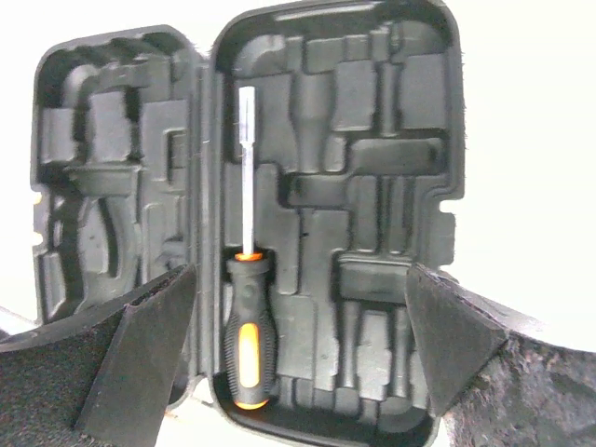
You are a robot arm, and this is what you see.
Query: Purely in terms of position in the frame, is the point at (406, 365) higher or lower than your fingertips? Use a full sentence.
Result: In the frame, the point at (406, 365) appears lower than the fingertips.
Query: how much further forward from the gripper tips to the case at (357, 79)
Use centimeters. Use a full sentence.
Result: Ignoring sideways offset, the case at (357, 79) is ahead of the fingertips along the approach axis by 10.8 centimeters.
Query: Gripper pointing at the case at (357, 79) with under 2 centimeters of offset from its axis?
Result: No
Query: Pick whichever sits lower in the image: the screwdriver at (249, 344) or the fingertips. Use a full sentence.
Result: The screwdriver at (249, 344) is lower in the image.
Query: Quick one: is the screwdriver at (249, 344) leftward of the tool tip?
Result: Yes
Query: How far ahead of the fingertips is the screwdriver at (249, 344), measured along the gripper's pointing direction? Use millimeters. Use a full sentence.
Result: The remaining forward travel before the fingers are even with the screwdriver at (249, 344) is 7 millimeters.
